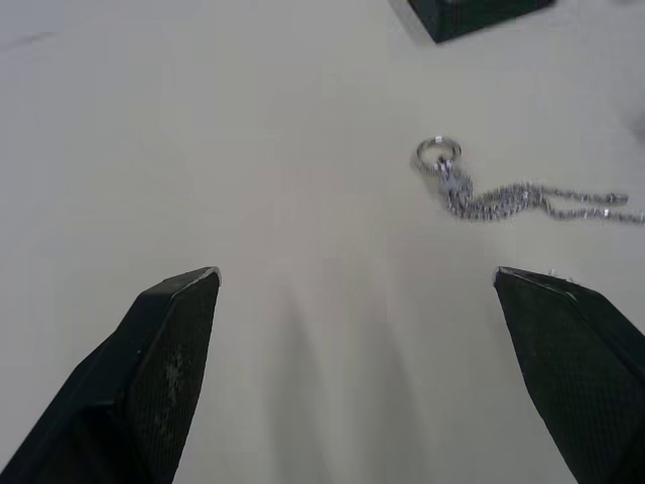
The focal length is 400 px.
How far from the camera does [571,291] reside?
0.074 meters

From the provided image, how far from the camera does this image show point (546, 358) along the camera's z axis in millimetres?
77

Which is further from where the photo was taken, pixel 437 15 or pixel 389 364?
pixel 437 15

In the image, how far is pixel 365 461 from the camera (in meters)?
0.131

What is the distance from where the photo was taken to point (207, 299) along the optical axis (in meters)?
0.091

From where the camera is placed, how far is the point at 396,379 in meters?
0.142

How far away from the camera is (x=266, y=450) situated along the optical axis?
136mm

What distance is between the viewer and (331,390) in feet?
0.473

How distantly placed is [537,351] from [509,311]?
1.4 centimetres

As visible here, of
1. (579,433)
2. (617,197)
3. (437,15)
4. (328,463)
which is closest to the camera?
(579,433)

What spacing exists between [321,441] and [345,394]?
17 mm

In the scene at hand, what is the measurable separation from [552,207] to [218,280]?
14.0 centimetres

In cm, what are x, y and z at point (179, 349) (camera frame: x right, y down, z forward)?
(-2.6, 2.0, 7.3)

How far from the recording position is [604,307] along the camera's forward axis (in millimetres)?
69

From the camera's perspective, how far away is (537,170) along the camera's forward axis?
174mm

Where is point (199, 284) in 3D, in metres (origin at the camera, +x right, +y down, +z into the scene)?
(-0.026, 0.010, 0.085)

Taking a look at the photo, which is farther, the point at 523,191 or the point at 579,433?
the point at 523,191

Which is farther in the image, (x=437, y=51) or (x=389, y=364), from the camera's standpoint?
(x=437, y=51)

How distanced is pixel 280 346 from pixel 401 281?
0.176 feet

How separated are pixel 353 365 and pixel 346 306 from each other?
0.91 inches

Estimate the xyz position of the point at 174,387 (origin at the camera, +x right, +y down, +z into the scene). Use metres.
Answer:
(-0.026, 0.026, 0.069)

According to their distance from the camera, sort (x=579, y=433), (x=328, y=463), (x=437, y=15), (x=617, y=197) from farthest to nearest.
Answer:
(x=437, y=15) > (x=617, y=197) > (x=328, y=463) > (x=579, y=433)

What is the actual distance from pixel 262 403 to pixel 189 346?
7.6 centimetres
